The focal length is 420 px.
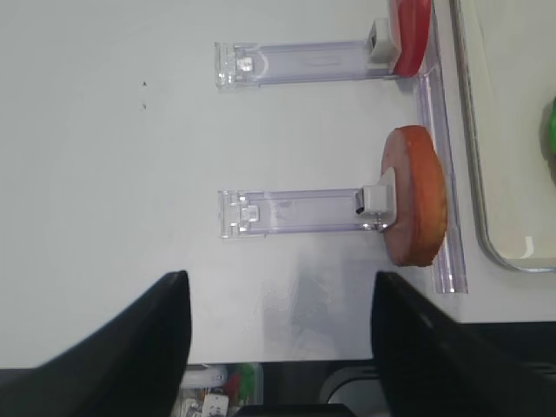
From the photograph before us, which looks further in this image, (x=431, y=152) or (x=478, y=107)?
(x=478, y=107)

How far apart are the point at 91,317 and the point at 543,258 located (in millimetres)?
346

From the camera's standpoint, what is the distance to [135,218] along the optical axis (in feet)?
1.118

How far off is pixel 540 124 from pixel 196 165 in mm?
280

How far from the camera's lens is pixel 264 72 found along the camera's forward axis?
361 mm

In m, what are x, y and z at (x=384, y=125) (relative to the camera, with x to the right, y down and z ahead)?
(0.087, -0.052, 0.351)

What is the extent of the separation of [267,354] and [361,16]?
0.287m

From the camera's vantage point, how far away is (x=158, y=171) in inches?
13.69

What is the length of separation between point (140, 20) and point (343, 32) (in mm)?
177

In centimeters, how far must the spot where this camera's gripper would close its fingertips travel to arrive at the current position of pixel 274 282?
21.1

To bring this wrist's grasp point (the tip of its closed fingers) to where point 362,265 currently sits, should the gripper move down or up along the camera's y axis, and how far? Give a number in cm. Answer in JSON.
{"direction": "down", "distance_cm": 3.1}

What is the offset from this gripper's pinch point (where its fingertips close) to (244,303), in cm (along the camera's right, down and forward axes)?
(-2.7, 5.9, 20.4)

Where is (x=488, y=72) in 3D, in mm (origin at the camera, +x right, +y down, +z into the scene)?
(174, -97, 356)

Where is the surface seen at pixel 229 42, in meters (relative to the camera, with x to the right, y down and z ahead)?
(-0.042, -0.126, 0.367)

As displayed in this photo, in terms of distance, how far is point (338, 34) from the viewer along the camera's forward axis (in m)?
0.366

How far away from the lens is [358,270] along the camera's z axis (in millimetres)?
327

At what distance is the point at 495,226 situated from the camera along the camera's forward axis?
1.091 feet

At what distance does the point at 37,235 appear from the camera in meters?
0.340

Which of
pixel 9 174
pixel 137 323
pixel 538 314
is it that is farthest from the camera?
pixel 9 174

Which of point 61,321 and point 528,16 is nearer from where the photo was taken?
point 61,321

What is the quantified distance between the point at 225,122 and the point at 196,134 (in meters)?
0.025

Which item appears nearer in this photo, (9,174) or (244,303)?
(244,303)

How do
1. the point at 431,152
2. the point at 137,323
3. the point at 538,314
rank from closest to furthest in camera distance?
the point at 137,323 → the point at 431,152 → the point at 538,314

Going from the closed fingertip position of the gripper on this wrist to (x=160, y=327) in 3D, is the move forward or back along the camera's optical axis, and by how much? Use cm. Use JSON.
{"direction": "back", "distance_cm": 2.8}

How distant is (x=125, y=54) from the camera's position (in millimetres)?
368

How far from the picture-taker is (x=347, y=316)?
0.321 m

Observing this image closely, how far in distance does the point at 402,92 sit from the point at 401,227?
0.460 ft
